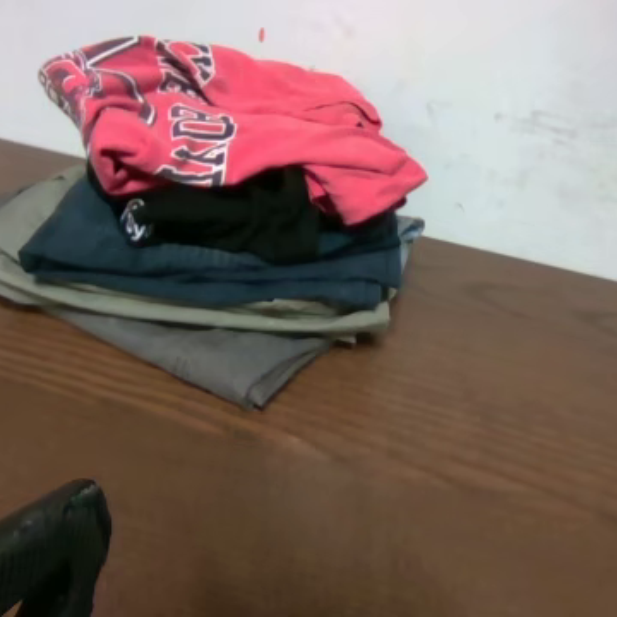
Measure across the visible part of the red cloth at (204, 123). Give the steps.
Physical size ≈ 22.0 cm
Endpoints: (60, 106), (400, 148)
Apparent size = √((400 − 60)² + (148 − 106)²) = 343 px
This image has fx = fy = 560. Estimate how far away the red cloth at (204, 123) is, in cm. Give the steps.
Depth = focal length × physical size ÷ apparent size = 560 × 22.0 ÷ 343 = 35.9 cm
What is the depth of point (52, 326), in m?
0.37
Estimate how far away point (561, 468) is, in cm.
34.7
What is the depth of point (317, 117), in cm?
41.1
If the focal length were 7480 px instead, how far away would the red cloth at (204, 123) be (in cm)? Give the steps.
Depth = focal length × physical size ÷ apparent size = 7480 × 22.0 ÷ 343 = 479.8 cm
